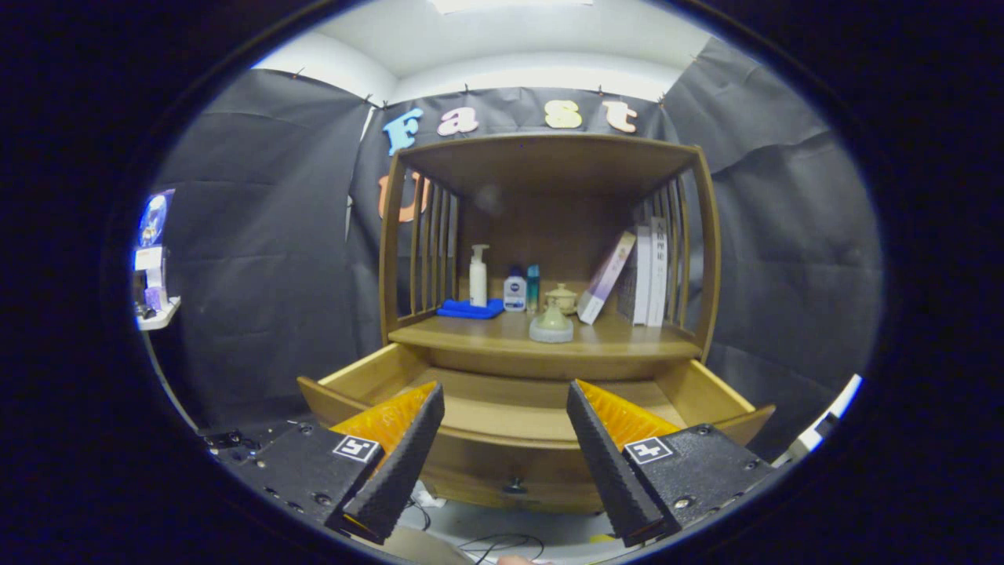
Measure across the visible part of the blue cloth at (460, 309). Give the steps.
Physical size ≈ 16.6 cm
Edges: (437, 310), (503, 308)
Apparent size = sqrt((503 - 437)^2 + (310 - 308)^2) = 66 px
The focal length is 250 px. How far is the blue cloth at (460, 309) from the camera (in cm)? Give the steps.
Distance from the camera = focal length * physical size / apparent size = 250 * 16.6 / 66 = 62.9 cm
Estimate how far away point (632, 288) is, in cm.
52.3
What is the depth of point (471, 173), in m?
0.491
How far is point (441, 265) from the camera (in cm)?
64.1
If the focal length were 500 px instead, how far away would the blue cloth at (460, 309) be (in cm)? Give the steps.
Distance from the camera = focal length * physical size / apparent size = 500 * 16.6 / 66 = 125.8 cm
